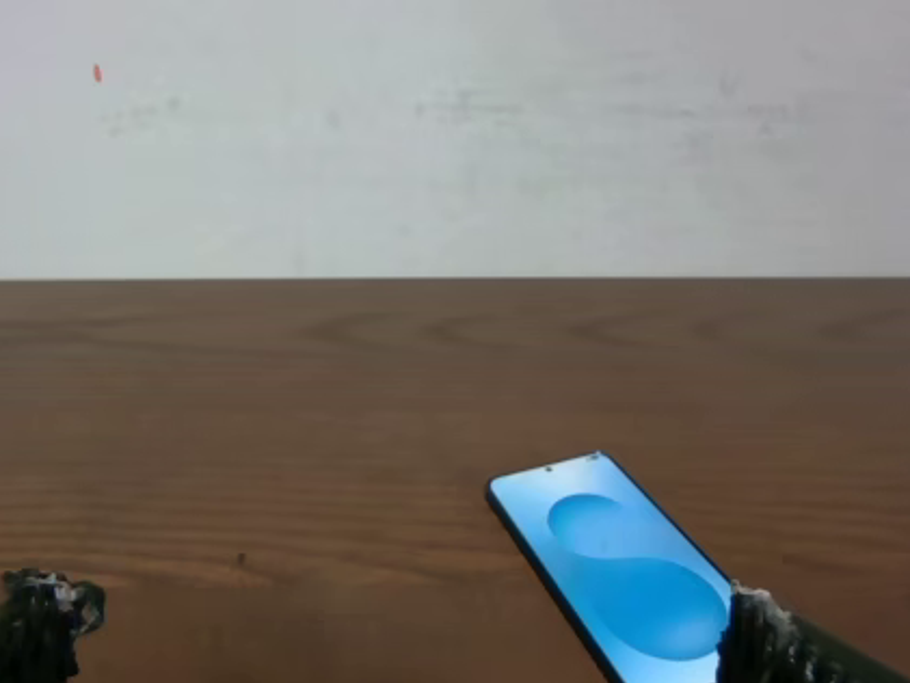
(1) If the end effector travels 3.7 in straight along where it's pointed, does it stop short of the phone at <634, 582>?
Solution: yes
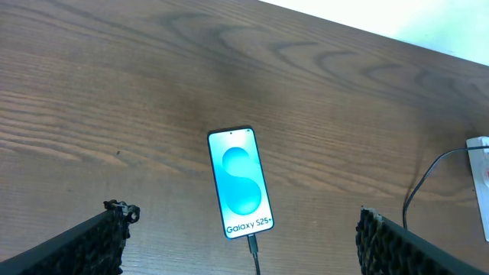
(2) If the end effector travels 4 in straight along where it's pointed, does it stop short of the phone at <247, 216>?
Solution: yes
